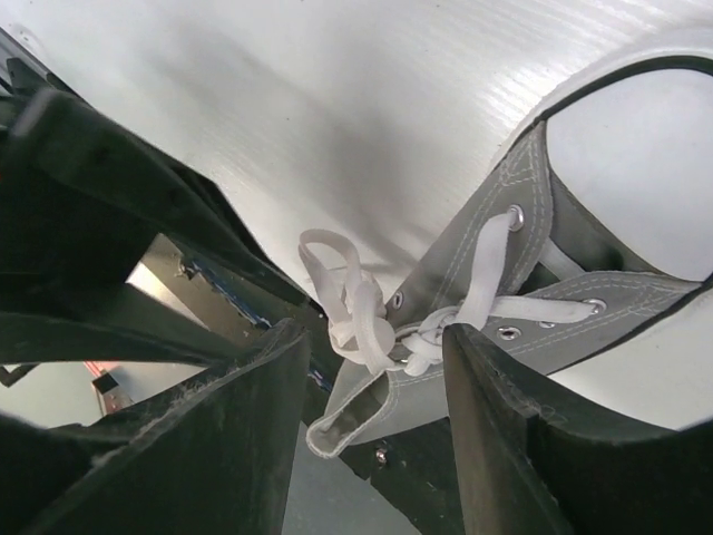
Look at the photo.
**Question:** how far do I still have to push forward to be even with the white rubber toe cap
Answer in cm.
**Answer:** 3.0cm.

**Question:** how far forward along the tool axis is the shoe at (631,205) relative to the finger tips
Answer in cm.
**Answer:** 2.4cm.

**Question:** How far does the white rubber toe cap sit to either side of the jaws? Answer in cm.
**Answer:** 7.9cm right.

